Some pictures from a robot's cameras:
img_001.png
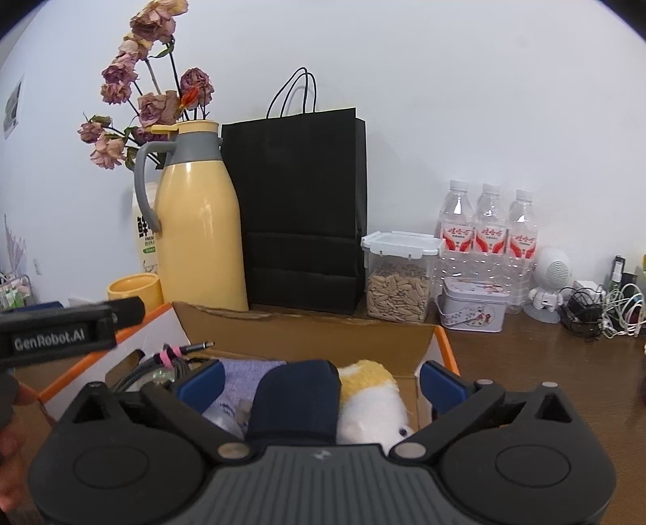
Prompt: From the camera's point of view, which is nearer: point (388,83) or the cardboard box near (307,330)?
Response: The cardboard box near (307,330)

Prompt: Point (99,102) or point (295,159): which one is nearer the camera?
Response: Point (295,159)

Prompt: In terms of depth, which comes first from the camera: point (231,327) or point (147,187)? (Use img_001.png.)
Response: Point (231,327)

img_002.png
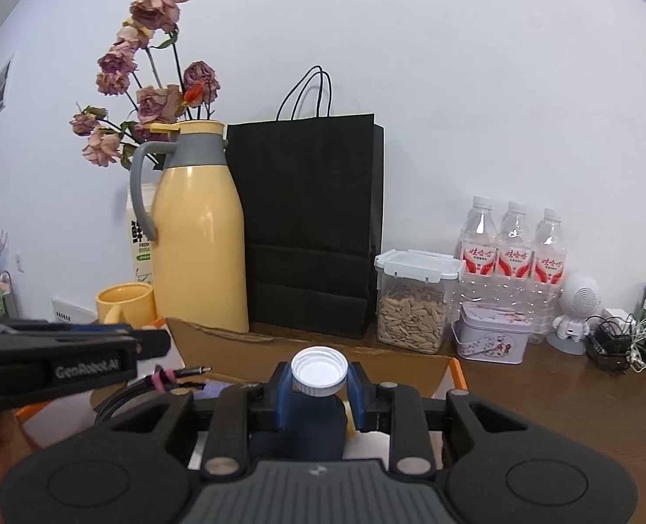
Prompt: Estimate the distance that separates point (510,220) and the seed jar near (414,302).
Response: Approximately 22 cm

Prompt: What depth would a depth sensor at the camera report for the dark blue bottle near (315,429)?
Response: Approximately 19 cm

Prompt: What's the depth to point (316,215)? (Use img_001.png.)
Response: Approximately 46 cm

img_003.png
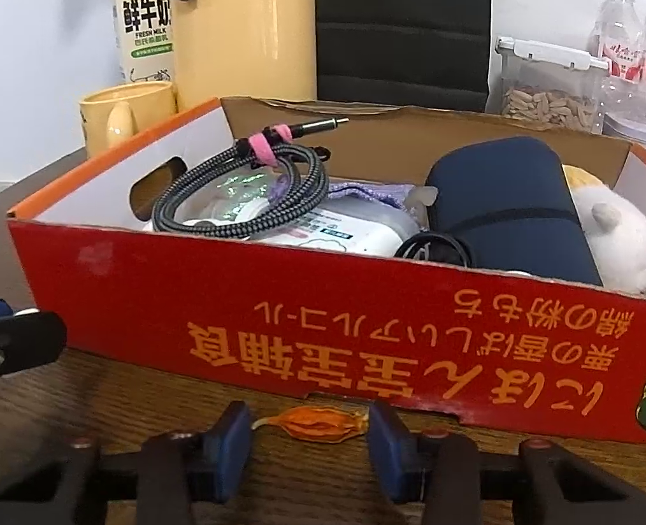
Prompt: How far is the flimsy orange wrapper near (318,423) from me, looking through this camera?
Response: Approximately 16 cm

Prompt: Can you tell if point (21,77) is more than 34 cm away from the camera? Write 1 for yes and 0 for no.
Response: 1

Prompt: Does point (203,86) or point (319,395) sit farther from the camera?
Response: Point (203,86)

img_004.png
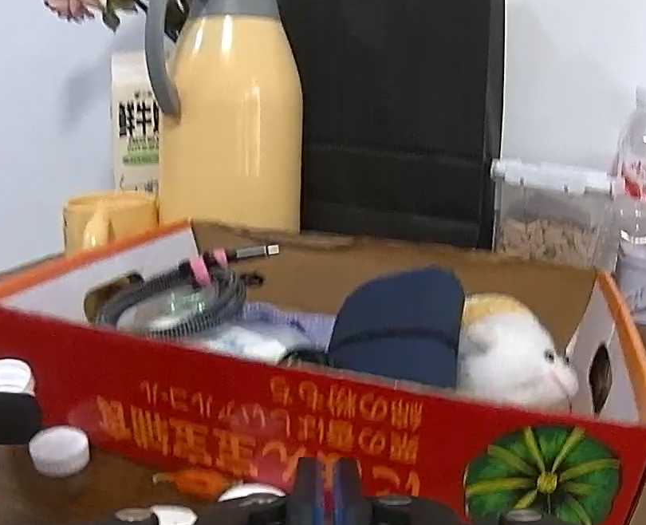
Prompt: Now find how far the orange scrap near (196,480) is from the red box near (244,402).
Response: Approximately 5 cm

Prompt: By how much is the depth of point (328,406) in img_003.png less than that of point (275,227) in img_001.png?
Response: 32 cm

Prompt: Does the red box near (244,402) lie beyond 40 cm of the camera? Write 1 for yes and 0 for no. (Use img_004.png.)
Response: 0

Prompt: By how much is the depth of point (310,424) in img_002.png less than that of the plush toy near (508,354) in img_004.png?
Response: 7 cm

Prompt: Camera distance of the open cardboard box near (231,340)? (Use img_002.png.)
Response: Approximately 34 cm

